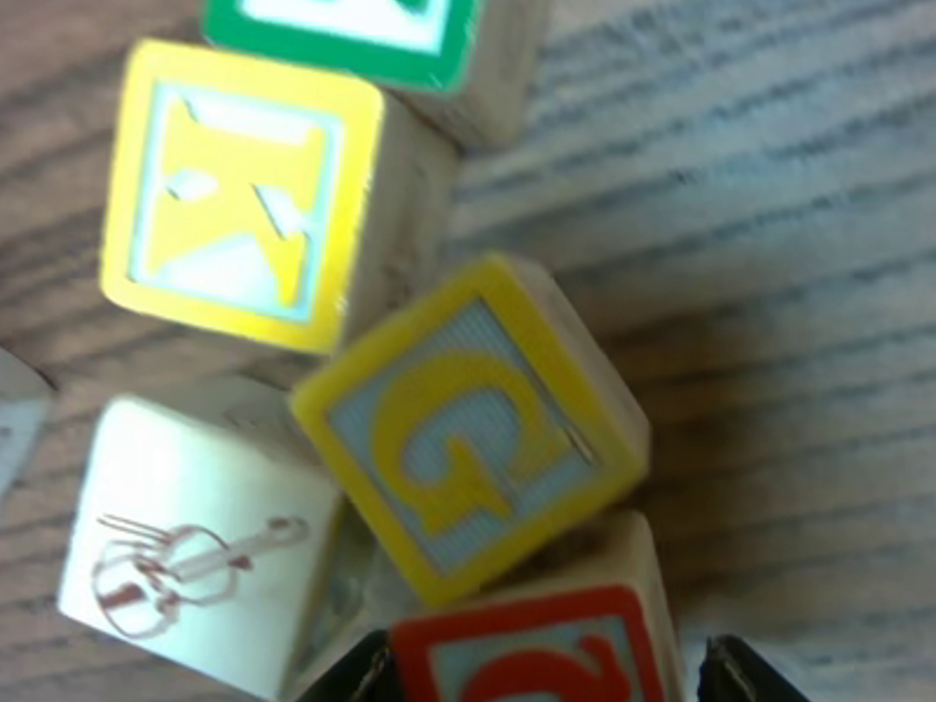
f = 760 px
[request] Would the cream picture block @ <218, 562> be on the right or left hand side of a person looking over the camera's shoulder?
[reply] left
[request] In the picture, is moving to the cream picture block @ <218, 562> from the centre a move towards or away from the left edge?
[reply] towards
